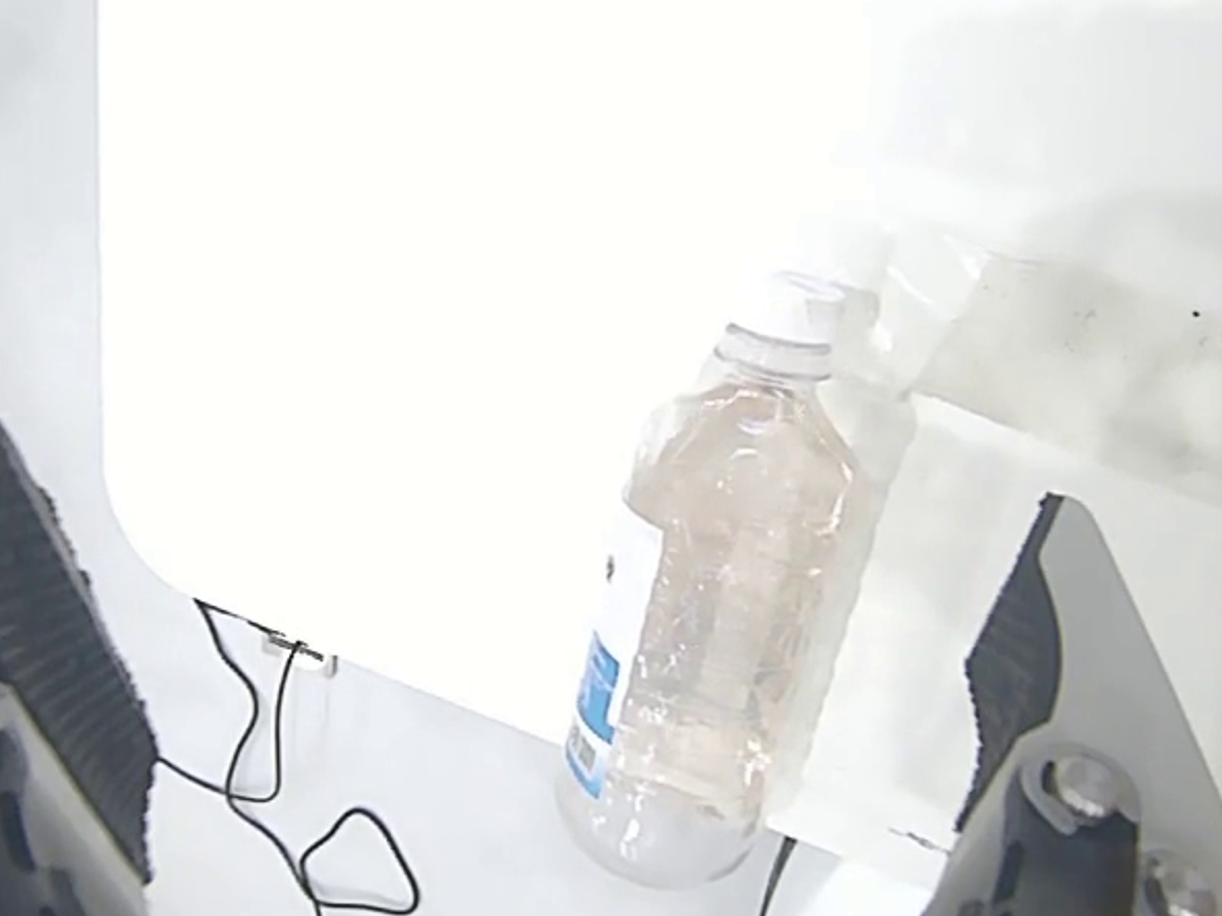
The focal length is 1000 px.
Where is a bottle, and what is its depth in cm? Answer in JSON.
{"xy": [701, 687], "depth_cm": 28.1}
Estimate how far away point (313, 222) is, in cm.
34.7
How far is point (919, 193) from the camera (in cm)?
26.7
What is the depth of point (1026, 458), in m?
0.275
